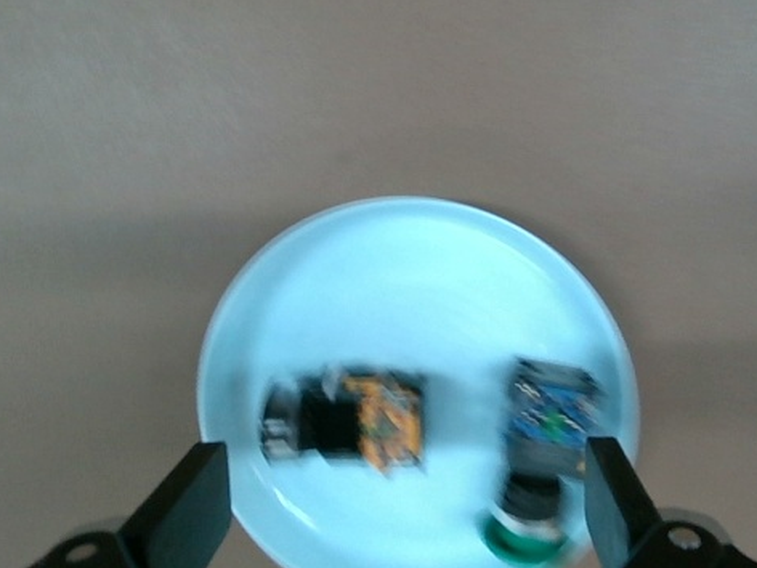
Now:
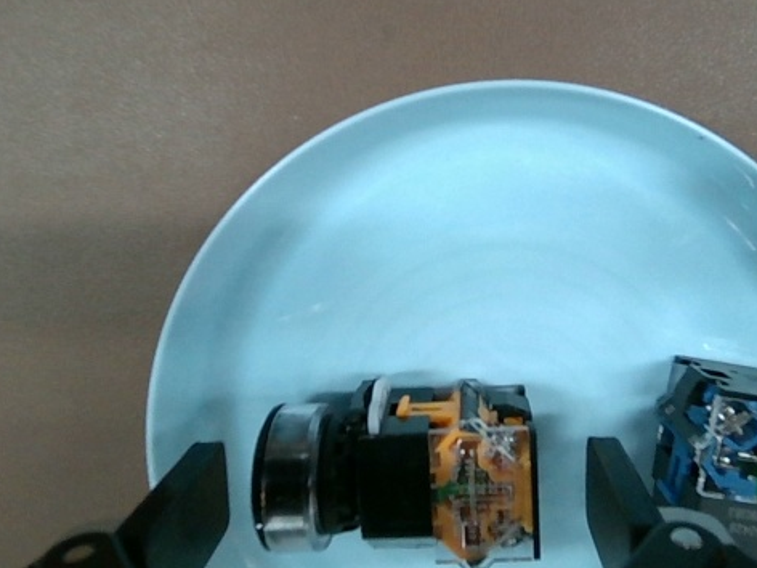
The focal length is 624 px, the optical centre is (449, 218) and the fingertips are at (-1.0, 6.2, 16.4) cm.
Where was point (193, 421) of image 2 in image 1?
[226, 390]
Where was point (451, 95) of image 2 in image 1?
[376, 206]
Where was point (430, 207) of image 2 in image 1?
[367, 265]
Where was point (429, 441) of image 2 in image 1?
[360, 405]
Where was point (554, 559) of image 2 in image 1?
[434, 473]
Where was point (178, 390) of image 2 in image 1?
[218, 371]
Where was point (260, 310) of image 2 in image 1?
[265, 325]
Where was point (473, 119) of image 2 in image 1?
[392, 217]
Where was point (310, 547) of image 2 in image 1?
[294, 465]
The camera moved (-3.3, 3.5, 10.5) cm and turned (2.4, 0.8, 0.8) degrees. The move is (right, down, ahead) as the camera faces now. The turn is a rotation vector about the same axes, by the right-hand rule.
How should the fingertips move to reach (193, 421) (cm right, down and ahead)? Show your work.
Match in image 1: (226, 390)
Lens distortion: small, but the shift is too small to rely on once the turn is undone
Depth by eye ≈ 16.2 cm
Right of the camera = (x - centre x) · depth / focal length = (193 - 449) · 16.2 / 624 = -6.6 cm
Down from the camera = (y - centre y) · depth / focal length = (421 - 218) · 16.2 / 624 = 5.3 cm
From the fingertips = (right, down, depth) - fingertips = (-6.6, 5.3, 16.2) - (-1.0, 6.2, 16.4) = (-5.6, -0.9, -0.2) cm
Would closing now pinch that exact spot? no
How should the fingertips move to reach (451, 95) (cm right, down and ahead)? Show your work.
Match in image 1: (376, 206)
Lens distortion: small
With the camera's turn undone = (376, 206) rotated by (-2.4, -0.8, -0.8) degrees = (367, 233)
Parallax in y = 233 - 95 = 138 px
Pixels from centre = 233 - 218 = 15 px
Depth = (focal length · move down - pixels from centre · move ahead) / parallax = (624 · 3.5 - 15 · 10.5) / 138 = (2184 - 157.5) / 138 = 2026.5 / 138 = 14.7 cm
Right of the camera = (x - centre x) · depth / focal length = (451 - 449) · 14.7 / 624 = 0.0 cm
Down from the camera = (y - centre y) · depth / focal length = (95 - 218) · 14.7 / 624 = -2.9 cm
From the fingertips = (right, down, depth) - fingertips = (0.0, -2.9, 14.7) - (-1.0, 6.2, 16.4) = (1.0, -9.1, -1.7) cm
Would closing now pinch that exact spot? no
